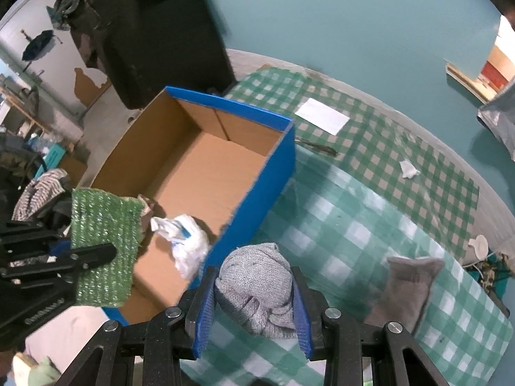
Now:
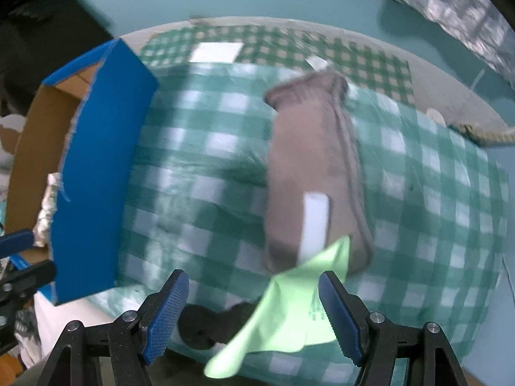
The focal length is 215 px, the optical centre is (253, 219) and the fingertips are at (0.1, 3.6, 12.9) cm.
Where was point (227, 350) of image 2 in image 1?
out of view
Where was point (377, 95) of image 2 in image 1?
[453, 261]
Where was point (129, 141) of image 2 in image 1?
[255, 222]
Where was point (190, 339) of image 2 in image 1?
out of view
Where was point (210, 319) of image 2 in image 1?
out of view
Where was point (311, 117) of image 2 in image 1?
[415, 298]
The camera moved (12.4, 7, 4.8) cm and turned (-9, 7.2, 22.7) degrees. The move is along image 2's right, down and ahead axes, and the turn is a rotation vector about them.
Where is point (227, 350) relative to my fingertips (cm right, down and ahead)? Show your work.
In image 1: out of view, so can't triangulate
Depth by eye ≈ 17.5 cm
Right of the camera ≈ -2.5 cm
Down from the camera ≈ 12.5 cm
From the fingertips = (right, down, depth) - fingertips = (-2.5, 12.5, 17.5) - (0.1, 3.6, 12.9) = (-2.6, 8.9, 4.6) cm
Would the fingertips close on that exact spot? no
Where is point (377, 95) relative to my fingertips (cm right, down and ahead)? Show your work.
In image 1: (453, 261)
Lens distortion: too large to triangulate
Depth by eye ≈ 21.1 cm
Right of the camera ≈ 16.2 cm
Down from the camera ≈ -16.1 cm
From the fingertips = (right, down, depth) - fingertips = (16.2, -16.1, 21.1) - (0.1, 3.6, 12.9) = (16.1, -19.7, 8.2) cm
Would the fingertips close on that exact spot? no
